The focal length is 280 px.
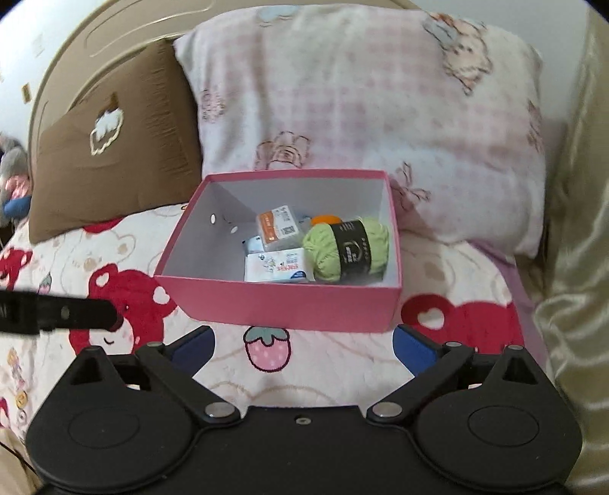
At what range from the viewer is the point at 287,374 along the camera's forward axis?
13.05 inches

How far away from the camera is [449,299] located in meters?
0.367

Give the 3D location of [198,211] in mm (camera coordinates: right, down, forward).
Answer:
(-164, -82, 418)

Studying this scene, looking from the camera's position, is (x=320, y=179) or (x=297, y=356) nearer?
(x=297, y=356)

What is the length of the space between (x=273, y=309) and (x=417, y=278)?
218 millimetres

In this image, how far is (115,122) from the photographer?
0.456 meters

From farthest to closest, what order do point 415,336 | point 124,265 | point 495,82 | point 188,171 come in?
1. point 188,171
2. point 124,265
3. point 495,82
4. point 415,336

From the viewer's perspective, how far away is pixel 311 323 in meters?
0.353

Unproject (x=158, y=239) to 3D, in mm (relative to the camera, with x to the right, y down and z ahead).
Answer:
(-287, -48, 507)

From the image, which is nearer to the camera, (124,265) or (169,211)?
(124,265)

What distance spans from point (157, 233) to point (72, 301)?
1.464ft

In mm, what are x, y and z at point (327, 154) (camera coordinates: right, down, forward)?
(39, -180, 441)

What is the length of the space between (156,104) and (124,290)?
36.9 centimetres

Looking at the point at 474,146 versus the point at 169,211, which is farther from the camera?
the point at 169,211

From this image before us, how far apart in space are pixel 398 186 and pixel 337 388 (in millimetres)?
306

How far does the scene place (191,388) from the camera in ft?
0.211

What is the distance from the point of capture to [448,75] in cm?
31.3

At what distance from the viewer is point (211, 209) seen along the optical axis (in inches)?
18.08

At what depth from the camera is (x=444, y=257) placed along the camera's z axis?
0.415 m

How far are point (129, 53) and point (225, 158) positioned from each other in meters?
0.400

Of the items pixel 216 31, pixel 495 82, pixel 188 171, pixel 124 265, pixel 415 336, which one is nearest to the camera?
pixel 415 336

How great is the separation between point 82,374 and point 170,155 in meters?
0.544

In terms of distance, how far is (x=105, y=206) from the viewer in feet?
1.779
